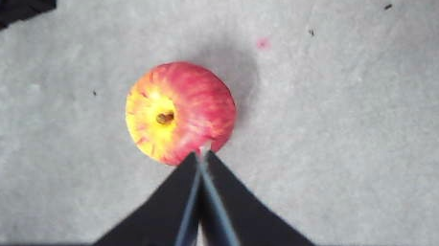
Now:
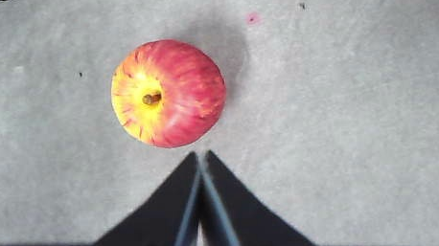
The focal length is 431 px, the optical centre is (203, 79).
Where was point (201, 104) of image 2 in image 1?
[212, 124]
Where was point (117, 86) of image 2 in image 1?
[132, 105]
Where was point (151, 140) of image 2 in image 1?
[163, 158]
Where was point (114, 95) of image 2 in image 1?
[129, 113]
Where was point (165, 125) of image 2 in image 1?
[177, 144]
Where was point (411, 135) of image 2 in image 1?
[417, 160]
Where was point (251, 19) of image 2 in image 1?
[262, 44]
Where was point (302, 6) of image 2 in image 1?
[311, 33]
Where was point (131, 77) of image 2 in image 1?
[146, 96]
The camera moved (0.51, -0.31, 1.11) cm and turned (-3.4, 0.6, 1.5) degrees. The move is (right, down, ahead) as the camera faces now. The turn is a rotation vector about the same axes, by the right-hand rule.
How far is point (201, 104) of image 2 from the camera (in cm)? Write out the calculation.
Same point in image 1: (212, 124)
Lens distortion: small
Without the rotation = (212, 124) rotated by (3.4, -0.6, -1.5) degrees = (208, 98)
Parallax in x = 208 - 201 = 7 px, too small to triangulate
Depth ≈ 26.8 cm
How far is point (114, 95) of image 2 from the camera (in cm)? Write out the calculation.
Same point in image 1: (129, 113)
Lens distortion: small
Without the rotation = (129, 113) rotated by (3.4, -0.6, -1.5) degrees = (125, 89)
Parallax in x = 125 - 114 = 11 px
Pixels from centre = 125 - 203 = -78 px
Depth = (focal length · move right - pixels from centre · move ahead) / parallax = (431 · 0.51 - (-78) · 1.11) / 11 = (219.81 - (-86.58)) / 11 = 306.39 / 11 = 27.9 cm
